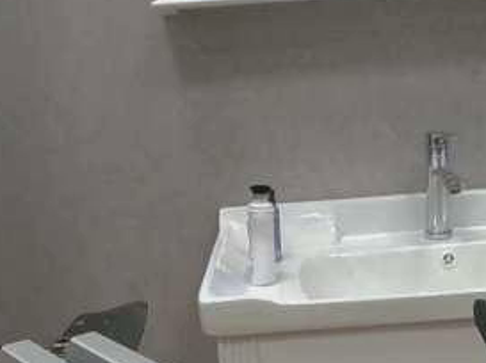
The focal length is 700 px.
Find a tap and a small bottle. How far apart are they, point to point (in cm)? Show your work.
Tap: pixel (444, 184), depth ~ 123.9 cm
Small bottle: pixel (262, 207), depth ~ 102.3 cm
Gap in the image plane ~ 31.7 cm
Depth gap = 123.9 - 102.3 = 21.6 cm
Distance = sqrt(gap in the image plane**2 + depth gap**2) = sqrt(31.7**2 + 21.6**2) = 38.4 cm
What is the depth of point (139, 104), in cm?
129.2
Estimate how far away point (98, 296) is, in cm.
133.5
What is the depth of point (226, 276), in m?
1.012
